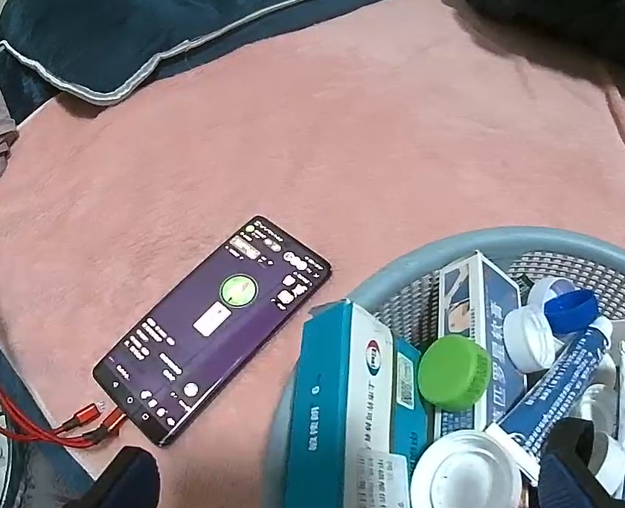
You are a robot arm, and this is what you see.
The spot at (259, 383) sits 251mm from the camera.
The picture puts the spot at (449, 190) at a depth of 334mm.
The spot at (482, 117) sits 398mm from the camera.
As far as I can tell, the spot at (535, 451) is 137mm from the camera.
Looking through the camera, the spot at (40, 183) is about 346mm away.
